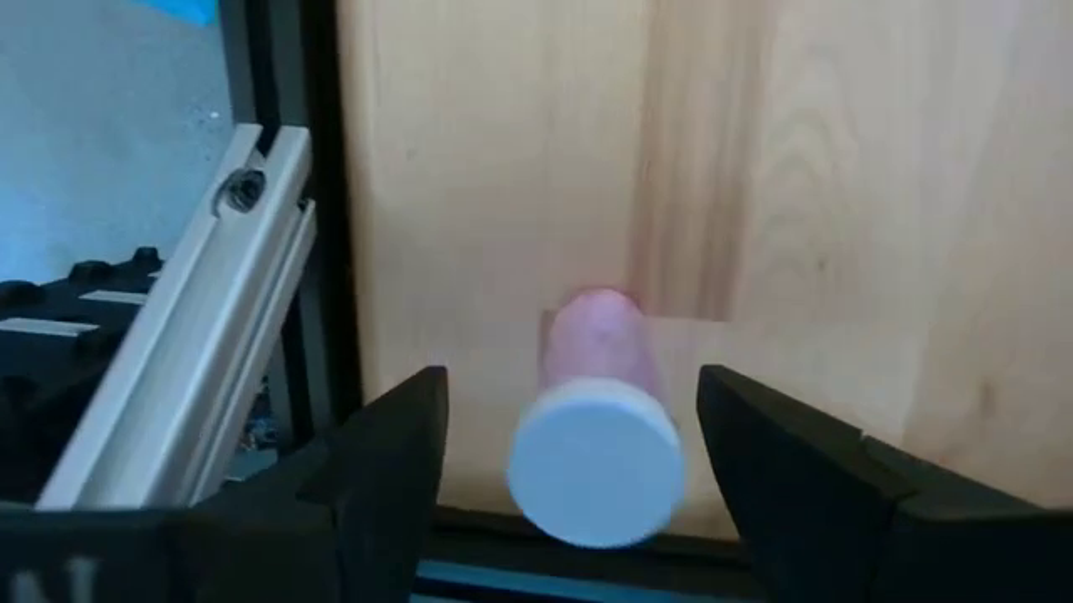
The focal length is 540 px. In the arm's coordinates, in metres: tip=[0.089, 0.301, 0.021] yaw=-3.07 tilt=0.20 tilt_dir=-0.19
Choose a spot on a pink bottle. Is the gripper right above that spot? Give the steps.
Pink bottle: pixel (596, 439)
Going straight down, the gripper lands at: (588, 389)
Error right in the picture ≈ 0.004 m
Error up in the picture ≈ 0.011 m (as if seen from straight overhead; perspective puts the point's pixel below the landing spot)
Picture right, in the arm's axes = (cos(yaw), sin(yaw)) = (cos(-3.07), sin(-3.07)) = (-0.997, -0.072)
Picture up, in the arm's axes = (-sin(yaw), cos(yaw)) = (0.072, -0.997)
Move = error right * picture right + error up * picture up = 0.004 * (-0.997, -0.072) + 0.011 * (0.072, -0.997) = (-0.003, -0.011) m
Target = tip + move = (0.089, 0.301) + (-0.003, -0.011) = (0.086, 0.290) m
Distance to move = sqrt((-0.003)^2 + (-0.011)^2) = 0.011 m
Lined up (within 0.02 m)? 0.011 < 0.02, so yes
